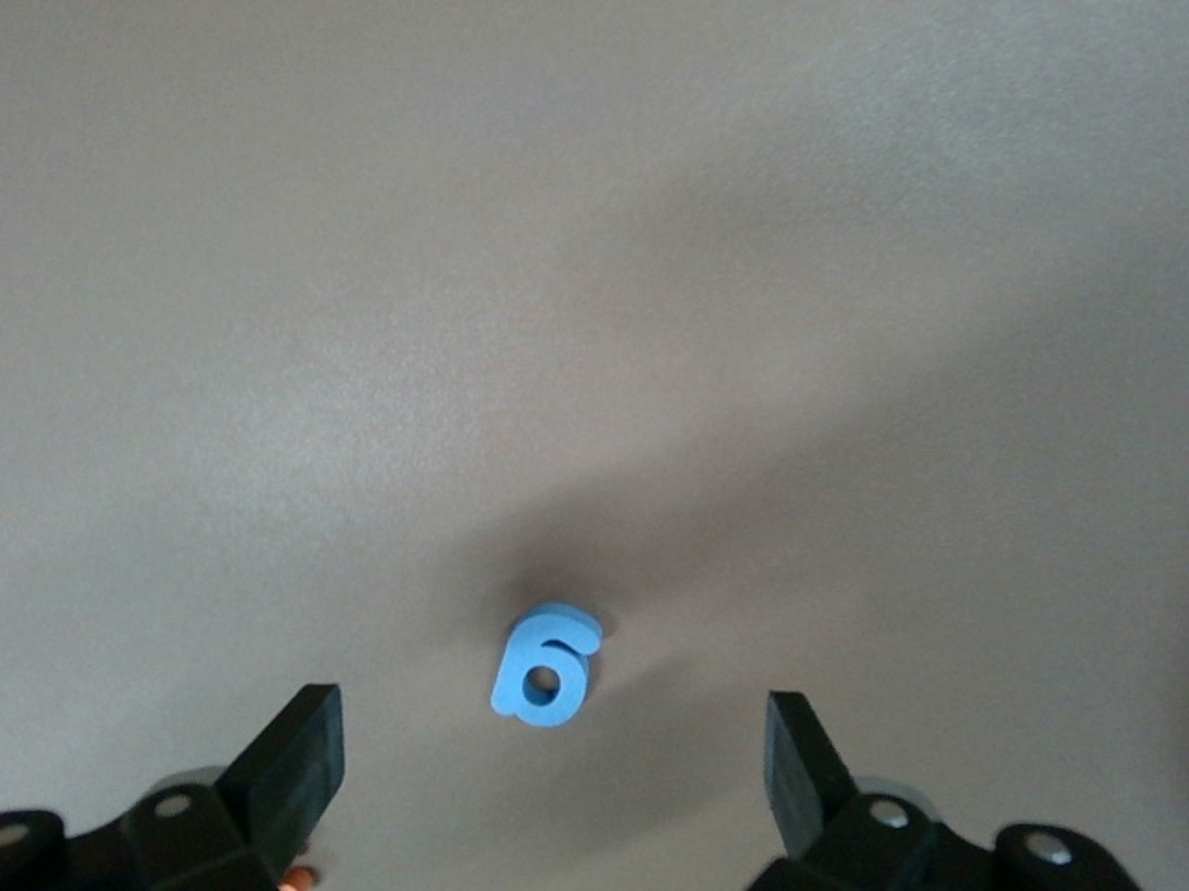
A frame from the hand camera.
- the blue curled letter - width (mm): 23
- the blue curled letter longest dimension (mm): 34
